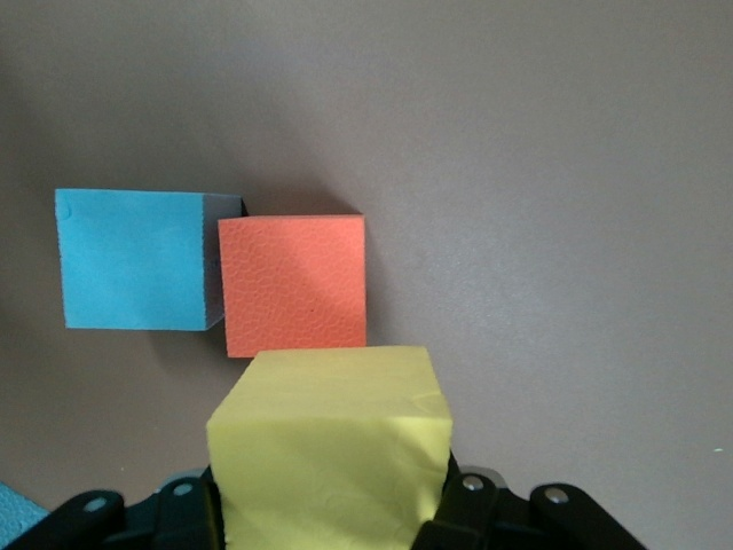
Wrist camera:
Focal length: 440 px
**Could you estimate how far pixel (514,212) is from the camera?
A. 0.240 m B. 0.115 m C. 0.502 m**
A.

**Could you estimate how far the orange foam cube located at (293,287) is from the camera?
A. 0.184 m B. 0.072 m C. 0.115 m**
A.

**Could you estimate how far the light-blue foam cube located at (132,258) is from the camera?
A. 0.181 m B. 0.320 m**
A.

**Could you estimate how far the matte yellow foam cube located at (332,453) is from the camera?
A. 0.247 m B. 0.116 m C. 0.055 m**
B.

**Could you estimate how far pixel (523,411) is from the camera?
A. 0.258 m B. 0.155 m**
A.

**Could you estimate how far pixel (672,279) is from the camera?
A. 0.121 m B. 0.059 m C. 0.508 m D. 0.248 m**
D.

